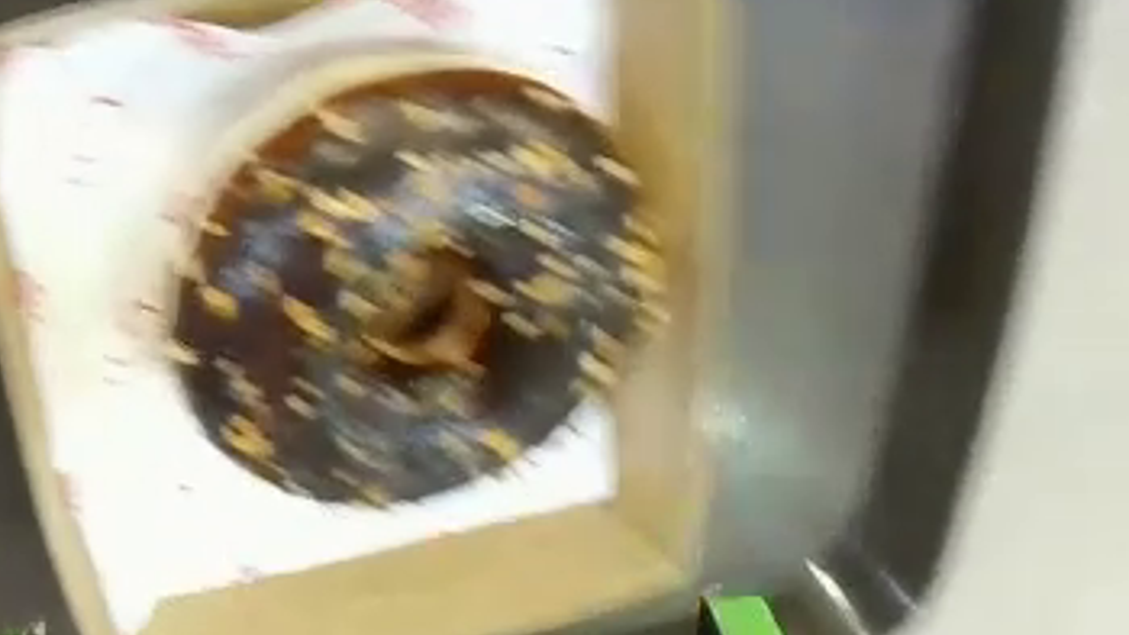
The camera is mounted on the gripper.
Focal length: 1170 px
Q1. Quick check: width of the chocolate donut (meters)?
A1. about 0.089 meters

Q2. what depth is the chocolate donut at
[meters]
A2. about 0.203 meters

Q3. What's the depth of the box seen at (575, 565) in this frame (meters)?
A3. about 0.254 meters

